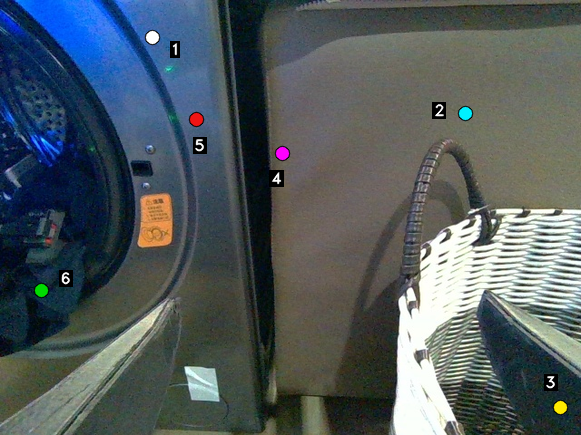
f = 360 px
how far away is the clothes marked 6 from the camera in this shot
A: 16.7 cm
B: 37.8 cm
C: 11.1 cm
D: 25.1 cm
B
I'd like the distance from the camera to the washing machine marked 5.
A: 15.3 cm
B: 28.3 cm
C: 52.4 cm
B
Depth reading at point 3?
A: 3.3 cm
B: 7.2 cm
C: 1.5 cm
B
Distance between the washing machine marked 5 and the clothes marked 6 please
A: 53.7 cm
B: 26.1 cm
B
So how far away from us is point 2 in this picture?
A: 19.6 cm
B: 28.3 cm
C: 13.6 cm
B
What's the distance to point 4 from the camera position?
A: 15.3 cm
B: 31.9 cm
B
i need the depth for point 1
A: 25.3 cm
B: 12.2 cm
A
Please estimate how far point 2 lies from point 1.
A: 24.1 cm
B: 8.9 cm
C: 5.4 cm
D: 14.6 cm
A
